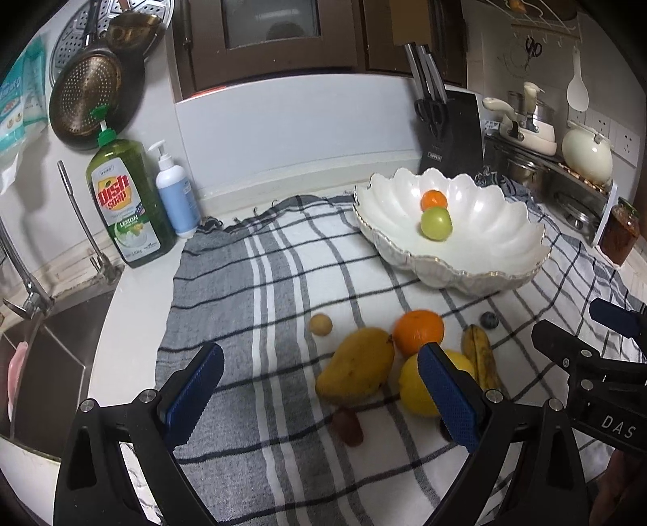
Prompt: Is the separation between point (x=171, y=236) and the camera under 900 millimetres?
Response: Yep.

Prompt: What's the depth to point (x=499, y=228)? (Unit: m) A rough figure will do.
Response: 0.33 metres.

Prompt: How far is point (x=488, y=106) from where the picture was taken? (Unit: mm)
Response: 328 millimetres.

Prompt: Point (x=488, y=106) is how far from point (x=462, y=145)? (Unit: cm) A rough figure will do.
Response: 12 centimetres.

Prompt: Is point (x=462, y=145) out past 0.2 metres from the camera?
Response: Yep.

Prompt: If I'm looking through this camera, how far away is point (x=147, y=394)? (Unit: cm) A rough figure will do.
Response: 6 centimetres.

